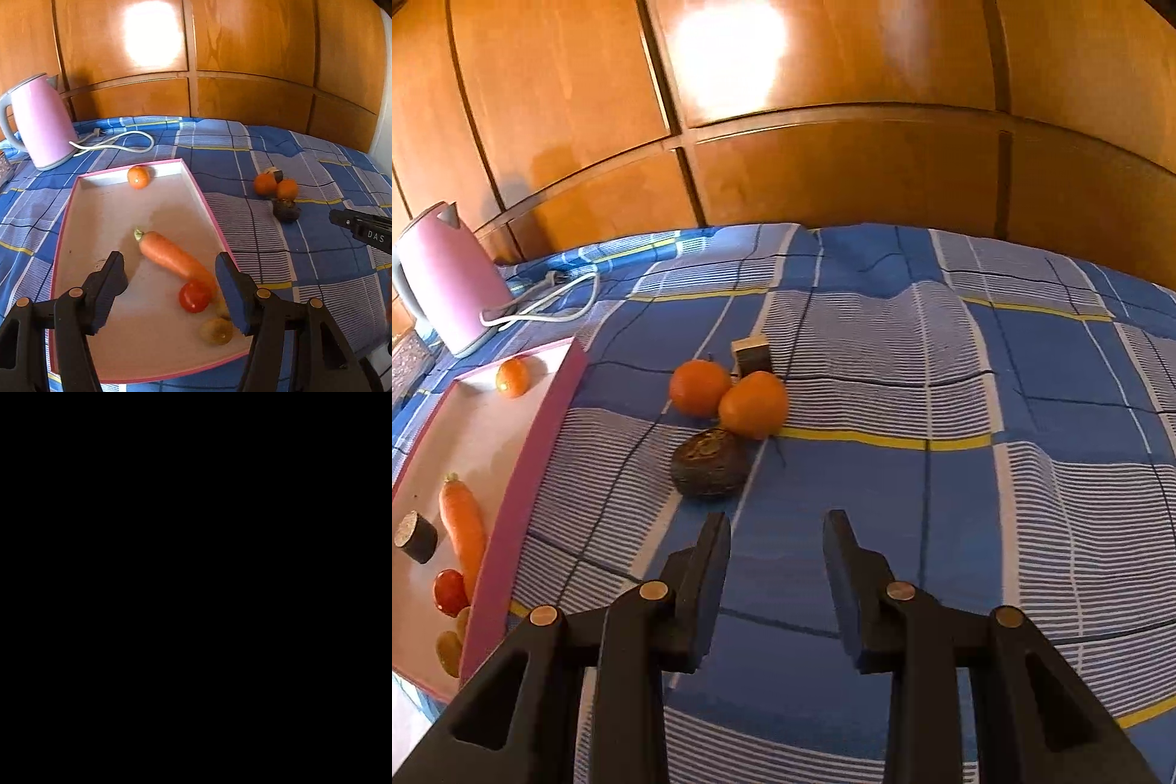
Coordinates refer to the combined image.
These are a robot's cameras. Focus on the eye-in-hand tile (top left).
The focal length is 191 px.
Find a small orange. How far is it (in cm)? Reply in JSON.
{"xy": [138, 177], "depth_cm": 30.2}
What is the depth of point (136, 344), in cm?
14.5
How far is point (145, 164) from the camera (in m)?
0.32
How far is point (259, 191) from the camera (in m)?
0.28
